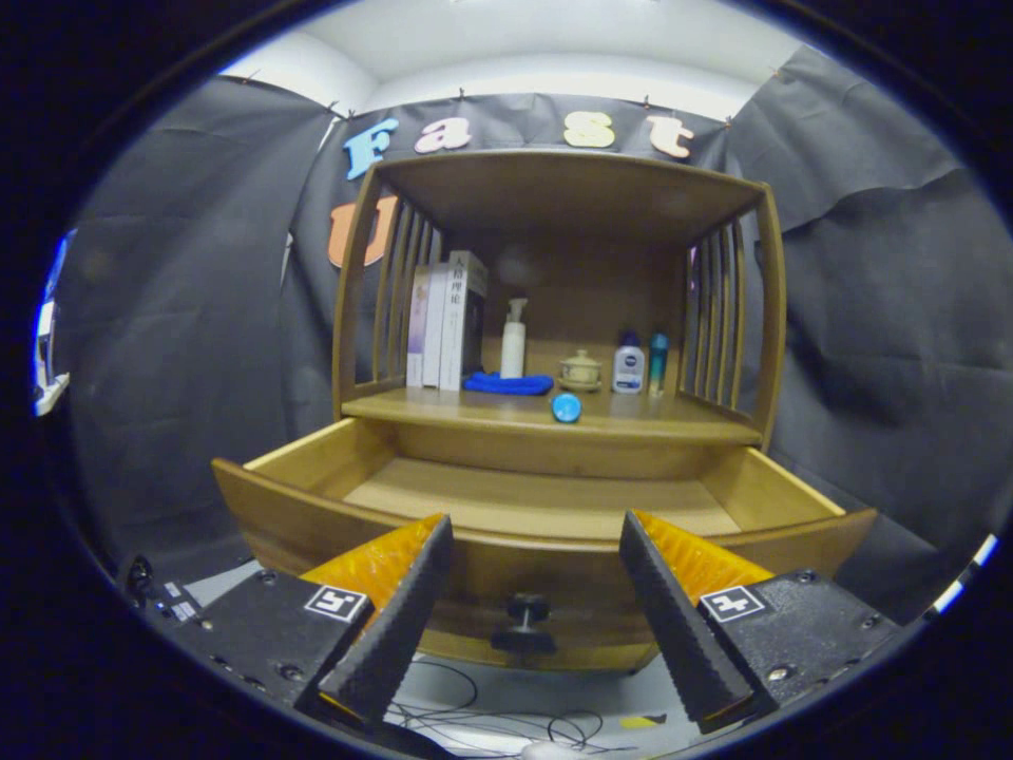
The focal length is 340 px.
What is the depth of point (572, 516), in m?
0.369
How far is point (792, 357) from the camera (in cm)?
78.2
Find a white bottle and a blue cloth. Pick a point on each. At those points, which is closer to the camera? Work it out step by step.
White bottle: pixel (513, 336), depth ≈ 65.1 cm
Blue cloth: pixel (521, 386), depth ≈ 56.0 cm
Compare the depths: 56.0 < 65.1
Answer: blue cloth
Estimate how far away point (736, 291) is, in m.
0.432
